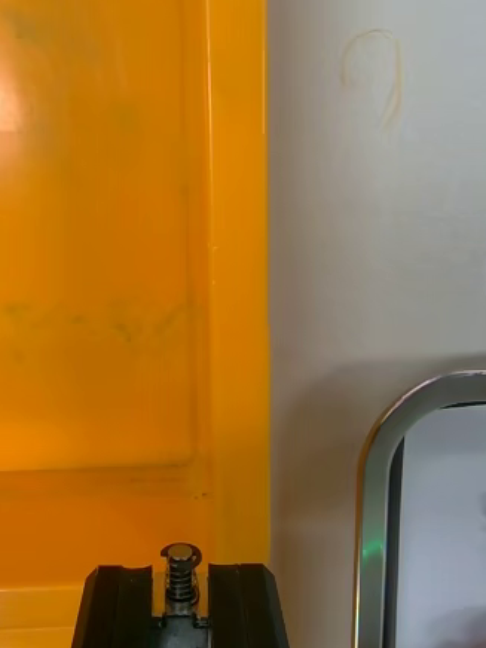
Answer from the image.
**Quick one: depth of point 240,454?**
About 6.7 inches from the camera.

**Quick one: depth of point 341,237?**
About 8.9 inches from the camera.

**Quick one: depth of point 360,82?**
About 8.3 inches from the camera.

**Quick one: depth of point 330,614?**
About 10.7 inches from the camera.

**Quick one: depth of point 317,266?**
About 9.0 inches from the camera.

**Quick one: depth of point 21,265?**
About 8.4 inches from the camera.

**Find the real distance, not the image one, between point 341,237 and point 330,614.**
I'd say 6.7 inches.

